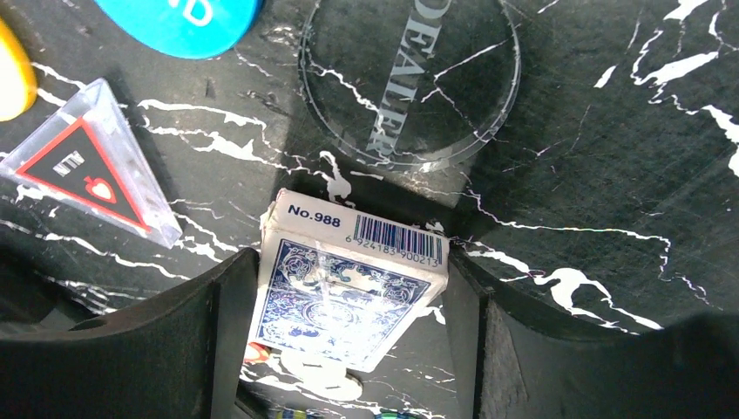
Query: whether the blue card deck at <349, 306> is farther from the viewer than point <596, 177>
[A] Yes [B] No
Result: A
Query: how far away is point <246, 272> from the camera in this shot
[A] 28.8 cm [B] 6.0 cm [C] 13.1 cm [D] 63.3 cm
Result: C
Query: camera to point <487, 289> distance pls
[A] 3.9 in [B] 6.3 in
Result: A
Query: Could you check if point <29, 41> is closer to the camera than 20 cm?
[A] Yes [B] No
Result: A
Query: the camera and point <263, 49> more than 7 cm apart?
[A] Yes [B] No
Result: A
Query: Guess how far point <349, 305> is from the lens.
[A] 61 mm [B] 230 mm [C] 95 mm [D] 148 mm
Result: D
